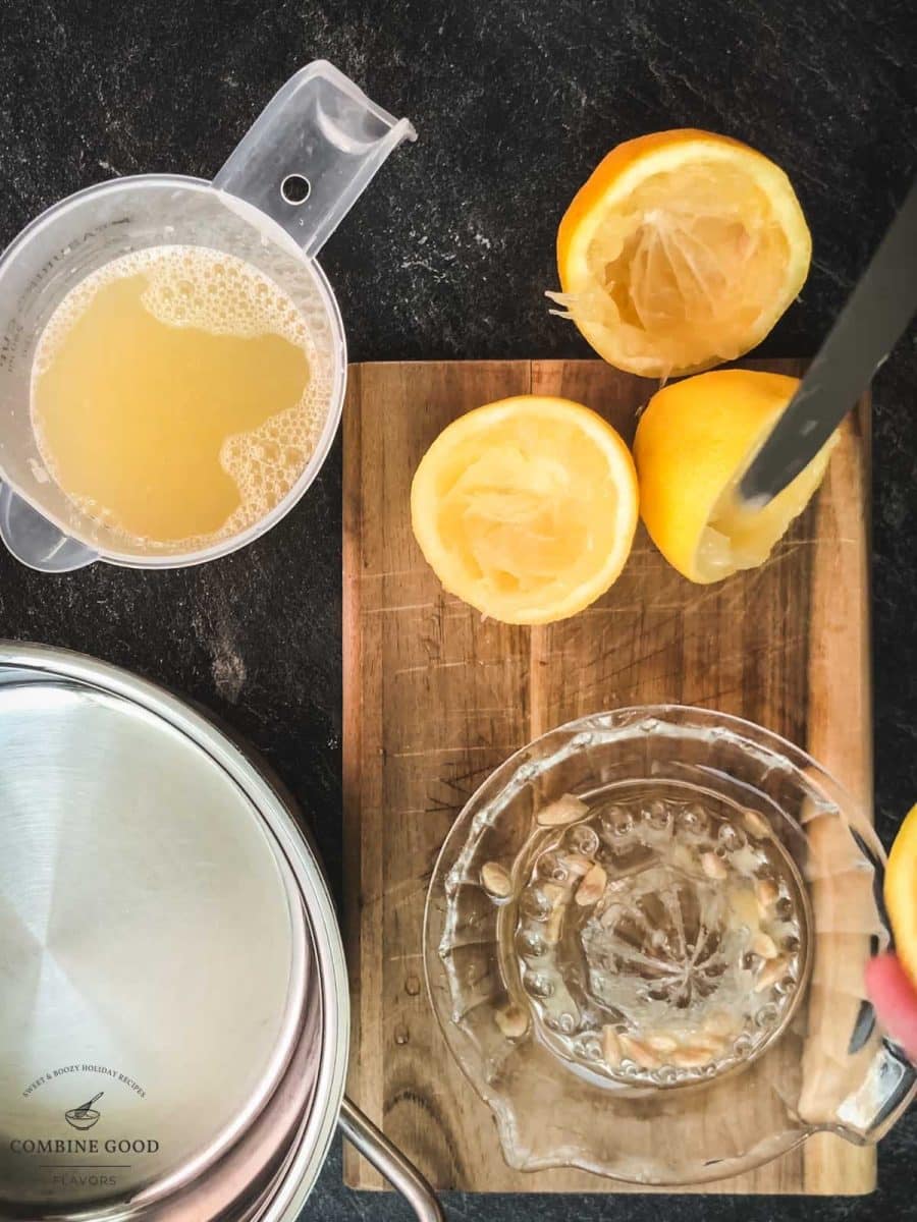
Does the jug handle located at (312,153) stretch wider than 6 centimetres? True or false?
False
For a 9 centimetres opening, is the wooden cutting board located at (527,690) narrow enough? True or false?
False
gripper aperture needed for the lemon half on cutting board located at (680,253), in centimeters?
7.0
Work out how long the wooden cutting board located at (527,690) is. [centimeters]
23.4
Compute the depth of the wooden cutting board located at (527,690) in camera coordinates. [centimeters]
51.1
